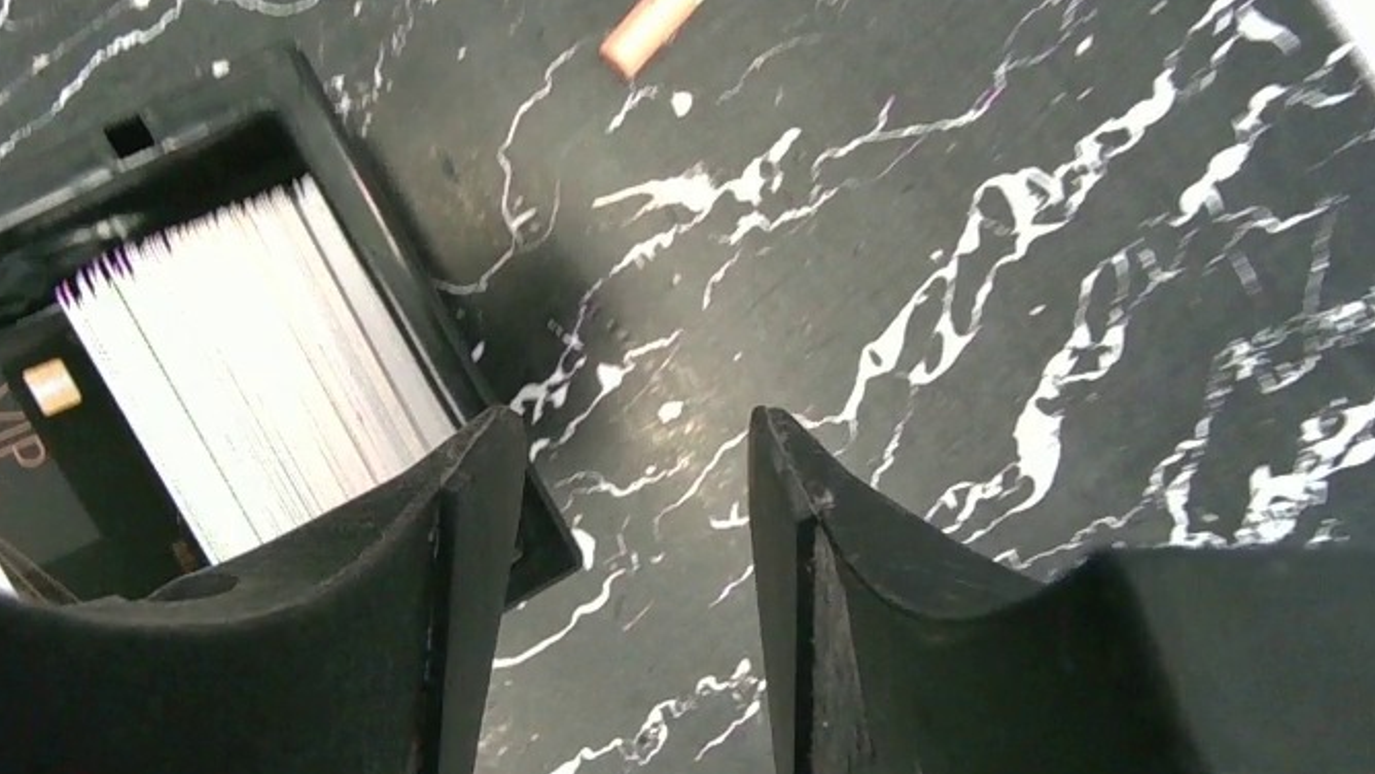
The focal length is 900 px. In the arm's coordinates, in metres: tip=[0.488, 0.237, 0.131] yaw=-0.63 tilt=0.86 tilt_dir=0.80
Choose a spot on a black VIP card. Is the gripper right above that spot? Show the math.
Black VIP card: at (11, 404)
Going straight down, the gripper lands at: (584, 373)
Gap right in the image ~ -0.136 m
Gap up in the image ~ -0.003 m
Image right, in the arm's axes = (cos(yaw), sin(yaw)) = (cos(-0.63), sin(-0.63)) = (0.808, -0.589)
Image up, in the arm's axes = (-sin(yaw), cos(yaw)) = (0.589, 0.808)
Move = gap right * image right + gap up * image up = -0.136 * (0.808, -0.589) + (-0.003) * (0.589, 0.808) = (-0.112, 0.078) m
Target = tip + move = (0.488, 0.237) + (-0.112, 0.078) = (0.376, 0.315) m
Length of the move = sqrt((-0.112)**2 + 0.078**2) = 0.136 m
Lined up (within 0.02 m)? 0.136 >= 0.02, so no
